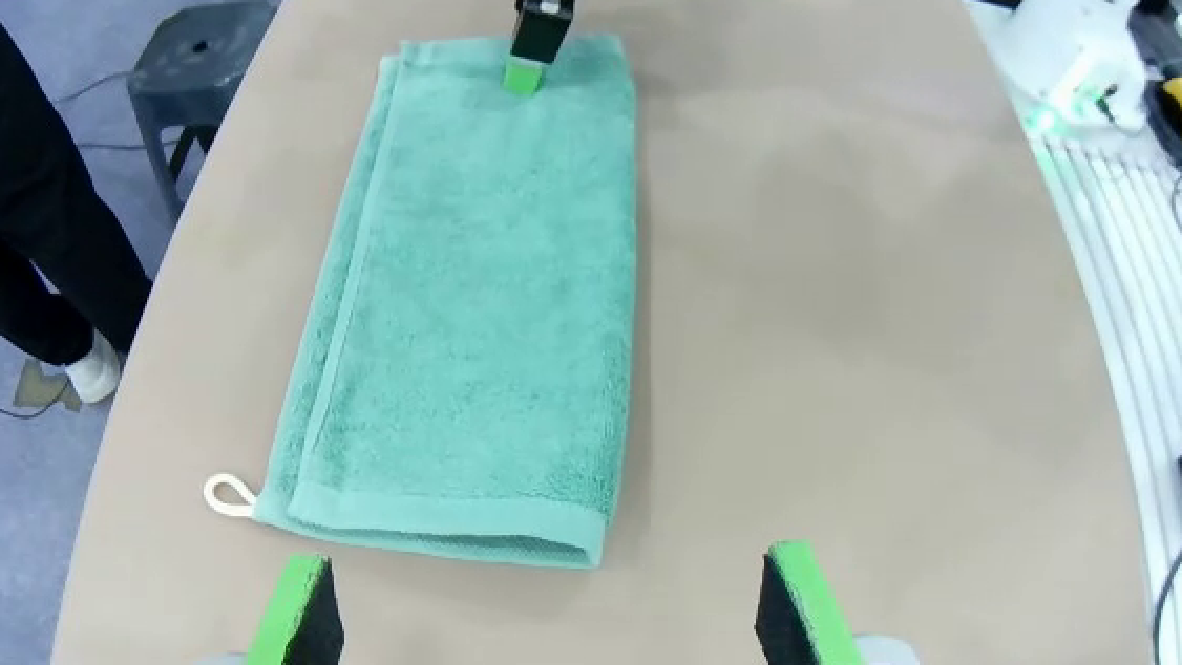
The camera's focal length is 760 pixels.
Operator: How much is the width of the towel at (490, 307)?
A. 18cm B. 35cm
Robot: A. 18cm
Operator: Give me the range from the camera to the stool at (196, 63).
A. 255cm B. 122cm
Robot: B. 122cm
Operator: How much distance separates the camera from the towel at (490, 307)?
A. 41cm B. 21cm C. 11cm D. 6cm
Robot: A. 41cm
